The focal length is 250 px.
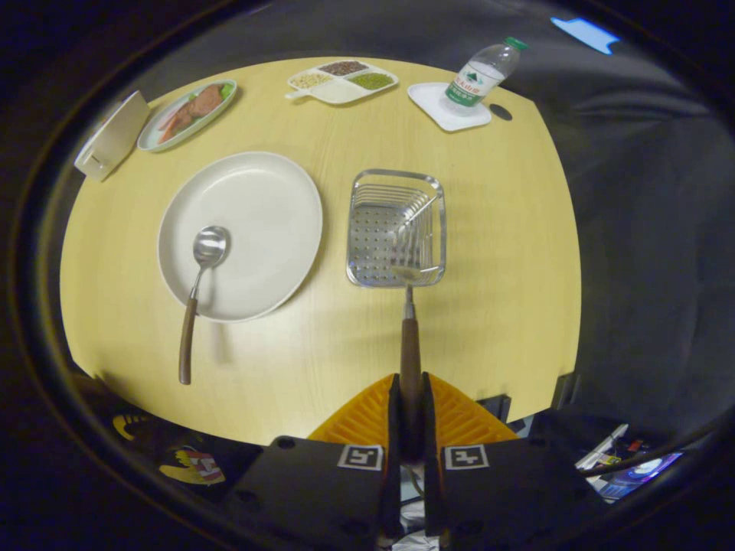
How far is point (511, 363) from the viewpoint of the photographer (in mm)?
299

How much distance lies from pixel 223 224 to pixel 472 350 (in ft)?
1.181

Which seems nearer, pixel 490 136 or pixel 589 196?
pixel 490 136

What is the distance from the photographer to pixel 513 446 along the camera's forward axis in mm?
52

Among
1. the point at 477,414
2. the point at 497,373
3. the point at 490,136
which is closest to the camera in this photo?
the point at 477,414

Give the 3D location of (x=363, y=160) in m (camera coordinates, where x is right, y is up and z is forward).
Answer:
(-0.012, 0.173, 0.299)

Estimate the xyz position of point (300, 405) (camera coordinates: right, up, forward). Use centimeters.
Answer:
(-8.9, -17.5, 25.7)

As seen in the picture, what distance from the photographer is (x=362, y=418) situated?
9.1 cm

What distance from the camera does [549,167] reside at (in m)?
0.355

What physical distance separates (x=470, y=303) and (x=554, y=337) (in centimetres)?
18.7

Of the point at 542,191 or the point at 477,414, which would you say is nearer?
the point at 477,414

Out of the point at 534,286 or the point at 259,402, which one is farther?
the point at 534,286

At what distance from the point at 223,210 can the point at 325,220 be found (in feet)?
0.431

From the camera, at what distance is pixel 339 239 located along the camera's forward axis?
0.930ft

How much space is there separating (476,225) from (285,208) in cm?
24.6

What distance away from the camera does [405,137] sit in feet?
1.022

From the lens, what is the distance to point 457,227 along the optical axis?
0.307 m

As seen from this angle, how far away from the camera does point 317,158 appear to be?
28.9 centimetres

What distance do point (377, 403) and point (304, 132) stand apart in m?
0.363

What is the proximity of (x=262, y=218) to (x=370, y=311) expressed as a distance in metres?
0.177

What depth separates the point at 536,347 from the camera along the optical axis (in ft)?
1.009

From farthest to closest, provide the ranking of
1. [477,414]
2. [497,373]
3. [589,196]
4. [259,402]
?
[589,196]
[497,373]
[259,402]
[477,414]

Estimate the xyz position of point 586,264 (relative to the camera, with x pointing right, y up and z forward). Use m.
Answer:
(0.521, 0.039, 0.437)
